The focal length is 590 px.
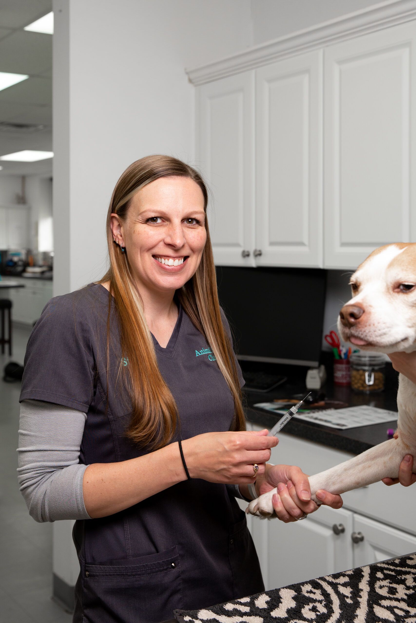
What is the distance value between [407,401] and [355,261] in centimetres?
132

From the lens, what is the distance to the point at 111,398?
1.12 m

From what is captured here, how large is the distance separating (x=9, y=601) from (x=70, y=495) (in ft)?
6.27

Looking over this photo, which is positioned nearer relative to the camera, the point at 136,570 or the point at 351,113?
the point at 136,570

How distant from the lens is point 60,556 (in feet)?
8.51

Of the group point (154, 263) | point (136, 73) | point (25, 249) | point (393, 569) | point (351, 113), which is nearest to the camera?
point (393, 569)

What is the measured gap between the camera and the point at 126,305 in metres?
1.19

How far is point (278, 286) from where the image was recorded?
2.75 m

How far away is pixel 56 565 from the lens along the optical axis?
103 inches

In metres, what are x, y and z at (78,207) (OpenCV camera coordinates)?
(-0.54, -0.44, 2.46)

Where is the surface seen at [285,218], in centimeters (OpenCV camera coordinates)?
(33, -39, 249)

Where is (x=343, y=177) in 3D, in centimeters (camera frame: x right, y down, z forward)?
(52, -52, 226)

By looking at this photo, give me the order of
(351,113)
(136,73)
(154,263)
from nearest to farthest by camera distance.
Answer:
1. (154,263)
2. (351,113)
3. (136,73)

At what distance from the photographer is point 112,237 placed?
126 centimetres

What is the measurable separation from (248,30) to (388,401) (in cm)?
205

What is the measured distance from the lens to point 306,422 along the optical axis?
6.71 ft

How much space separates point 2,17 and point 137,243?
2.98 m

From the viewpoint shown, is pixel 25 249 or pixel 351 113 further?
pixel 25 249

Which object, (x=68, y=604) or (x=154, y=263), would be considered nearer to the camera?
(x=154, y=263)

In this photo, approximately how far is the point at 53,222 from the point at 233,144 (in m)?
0.89

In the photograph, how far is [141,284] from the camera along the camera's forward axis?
1258 millimetres

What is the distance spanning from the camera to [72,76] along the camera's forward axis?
2.42 meters

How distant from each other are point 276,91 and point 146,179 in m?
1.50
